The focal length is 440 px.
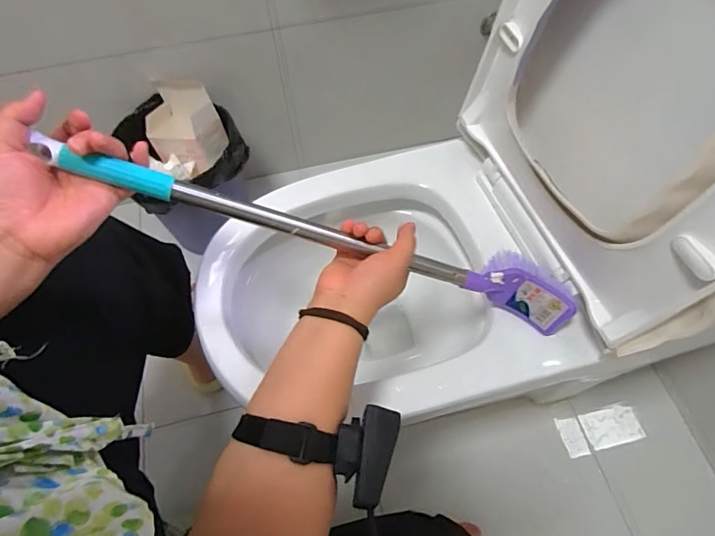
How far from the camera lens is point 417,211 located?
26.39 inches

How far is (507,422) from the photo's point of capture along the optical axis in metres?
0.900

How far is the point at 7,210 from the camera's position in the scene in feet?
1.040

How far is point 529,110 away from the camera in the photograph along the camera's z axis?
1.688 ft

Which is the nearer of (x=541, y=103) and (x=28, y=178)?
(x=28, y=178)

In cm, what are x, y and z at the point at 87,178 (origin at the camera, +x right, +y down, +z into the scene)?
(-22.5, -7.5, 36.7)

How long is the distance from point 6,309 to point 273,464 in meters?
0.240

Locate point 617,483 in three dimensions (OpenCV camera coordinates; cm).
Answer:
(75.5, 62.5, 127.9)

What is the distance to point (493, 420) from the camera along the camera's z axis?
35.09 inches

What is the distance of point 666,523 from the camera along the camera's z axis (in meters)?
1.144

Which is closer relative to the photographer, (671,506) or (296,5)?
(296,5)

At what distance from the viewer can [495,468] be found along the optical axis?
85.4cm

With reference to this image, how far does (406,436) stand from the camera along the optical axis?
0.860 metres

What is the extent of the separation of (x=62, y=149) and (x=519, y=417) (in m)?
0.893

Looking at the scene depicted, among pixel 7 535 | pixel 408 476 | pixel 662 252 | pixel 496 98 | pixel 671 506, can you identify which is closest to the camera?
pixel 7 535

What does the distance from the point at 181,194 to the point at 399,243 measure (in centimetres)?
20.3

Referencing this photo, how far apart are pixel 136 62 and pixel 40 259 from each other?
27.46 inches

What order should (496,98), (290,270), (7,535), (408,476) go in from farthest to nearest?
(408,476)
(290,270)
(496,98)
(7,535)

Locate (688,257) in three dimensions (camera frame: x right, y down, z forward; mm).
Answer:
(263, -9, 350)

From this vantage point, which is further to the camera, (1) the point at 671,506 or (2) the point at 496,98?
(1) the point at 671,506

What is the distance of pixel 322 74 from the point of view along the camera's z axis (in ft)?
3.169

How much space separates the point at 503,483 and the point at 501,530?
8.1 cm

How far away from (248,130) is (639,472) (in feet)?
4.634
